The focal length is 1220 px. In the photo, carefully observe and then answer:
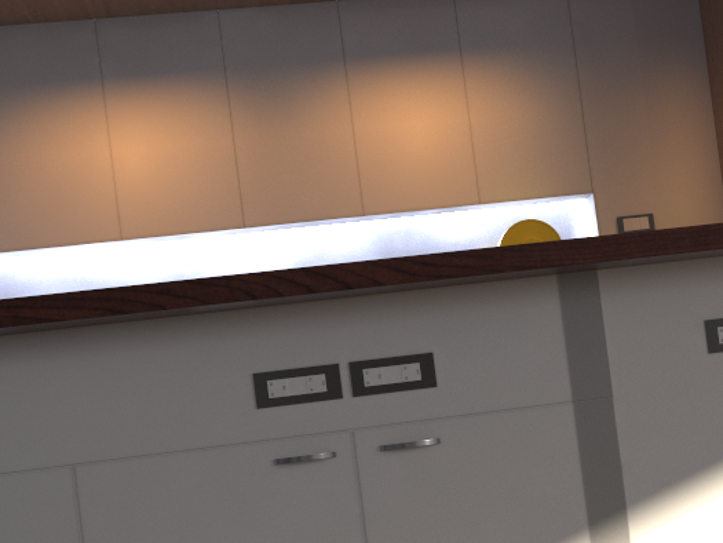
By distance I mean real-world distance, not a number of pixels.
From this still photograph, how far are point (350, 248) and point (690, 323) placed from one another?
9.87ft

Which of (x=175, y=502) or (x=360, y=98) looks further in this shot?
(x=360, y=98)

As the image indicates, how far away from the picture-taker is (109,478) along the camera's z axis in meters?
2.29

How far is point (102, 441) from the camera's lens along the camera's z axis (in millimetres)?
2296

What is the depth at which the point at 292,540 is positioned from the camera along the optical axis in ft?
7.50

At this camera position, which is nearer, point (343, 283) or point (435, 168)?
point (343, 283)

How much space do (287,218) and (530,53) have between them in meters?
1.24

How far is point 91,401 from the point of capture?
2.31 metres

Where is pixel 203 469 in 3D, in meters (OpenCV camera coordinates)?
(-0.30, 0.37, 2.30)

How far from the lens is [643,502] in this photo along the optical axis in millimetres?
2329

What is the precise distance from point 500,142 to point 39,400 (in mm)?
3181

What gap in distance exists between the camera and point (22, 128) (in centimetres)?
506

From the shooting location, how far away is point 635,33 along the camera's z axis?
525 centimetres

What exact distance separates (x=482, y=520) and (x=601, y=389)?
0.35m

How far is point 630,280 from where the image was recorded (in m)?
2.39

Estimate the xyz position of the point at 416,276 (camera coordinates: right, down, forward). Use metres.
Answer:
(0.10, 0.01, 2.25)

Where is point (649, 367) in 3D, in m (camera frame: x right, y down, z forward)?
(0.57, 0.19, 2.37)

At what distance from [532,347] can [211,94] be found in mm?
3041

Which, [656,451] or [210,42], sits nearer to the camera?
[656,451]

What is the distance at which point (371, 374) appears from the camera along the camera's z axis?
2.33m

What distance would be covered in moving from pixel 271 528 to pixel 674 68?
358 cm
